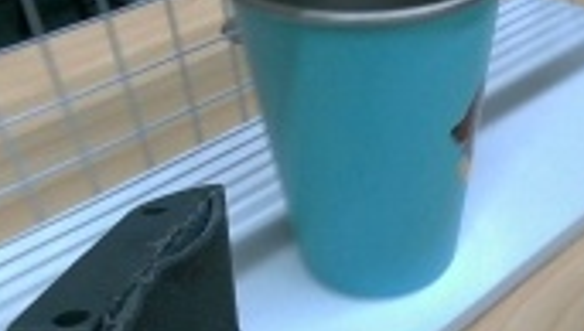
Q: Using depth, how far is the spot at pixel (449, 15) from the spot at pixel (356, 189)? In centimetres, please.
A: 6.2
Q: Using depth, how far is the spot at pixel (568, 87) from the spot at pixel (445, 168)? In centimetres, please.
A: 17.4
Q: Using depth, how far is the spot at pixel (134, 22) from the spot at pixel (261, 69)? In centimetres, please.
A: 29.3
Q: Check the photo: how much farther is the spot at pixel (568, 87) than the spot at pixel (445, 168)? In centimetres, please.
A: 14.0
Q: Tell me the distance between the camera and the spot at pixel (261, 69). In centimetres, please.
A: 21.9
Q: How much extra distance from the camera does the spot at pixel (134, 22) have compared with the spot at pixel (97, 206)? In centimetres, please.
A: 16.2
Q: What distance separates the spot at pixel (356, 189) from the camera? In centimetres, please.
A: 22.8
